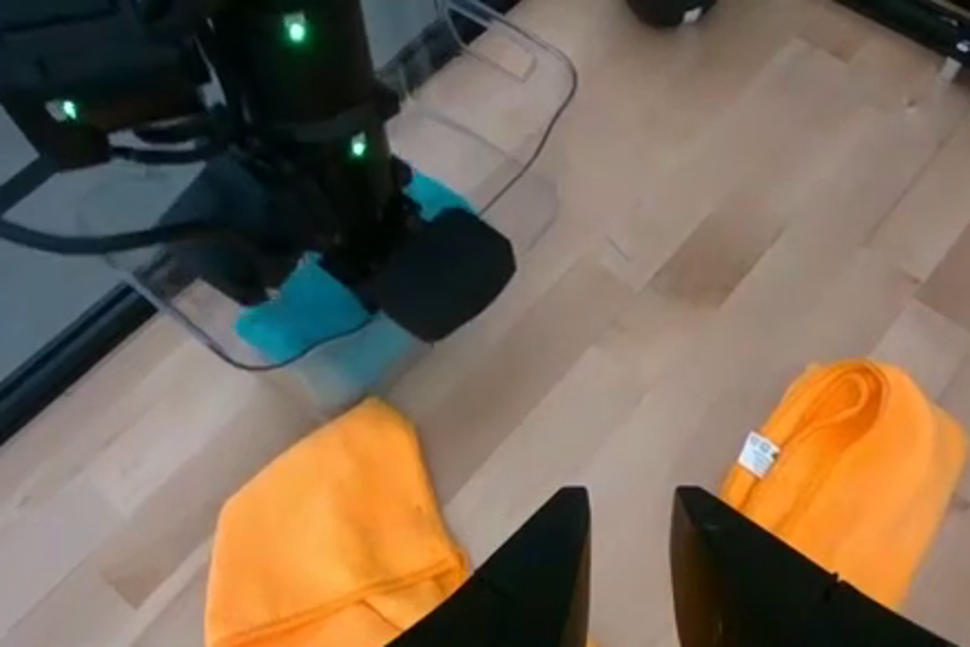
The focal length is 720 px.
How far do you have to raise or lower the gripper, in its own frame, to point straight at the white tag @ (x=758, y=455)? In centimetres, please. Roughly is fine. down by 11 cm
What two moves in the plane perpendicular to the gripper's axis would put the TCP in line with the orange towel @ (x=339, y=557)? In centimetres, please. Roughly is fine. left by 13 cm; down by 15 cm
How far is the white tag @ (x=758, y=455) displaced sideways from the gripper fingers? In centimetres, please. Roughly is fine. right by 10 cm
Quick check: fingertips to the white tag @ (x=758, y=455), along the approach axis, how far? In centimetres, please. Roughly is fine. 27 cm
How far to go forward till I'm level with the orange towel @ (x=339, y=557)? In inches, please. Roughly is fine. 9 in
